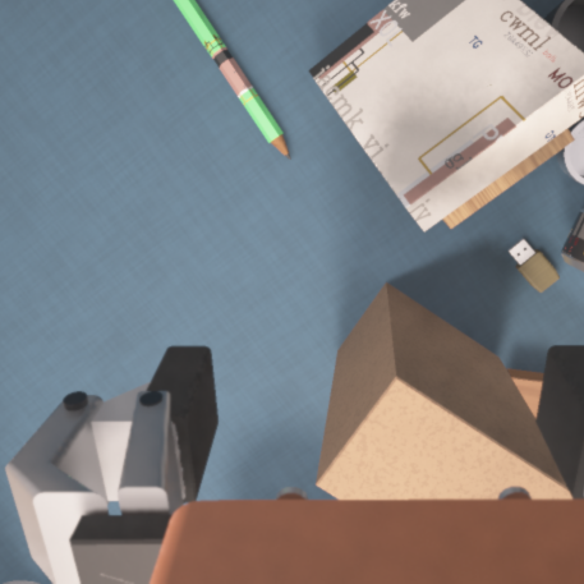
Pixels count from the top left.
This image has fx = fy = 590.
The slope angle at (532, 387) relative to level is 1°.
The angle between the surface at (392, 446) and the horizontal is 0°.
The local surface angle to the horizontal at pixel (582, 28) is 0°.
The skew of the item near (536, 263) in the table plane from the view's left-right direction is 47°.
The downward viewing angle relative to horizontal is 74°.
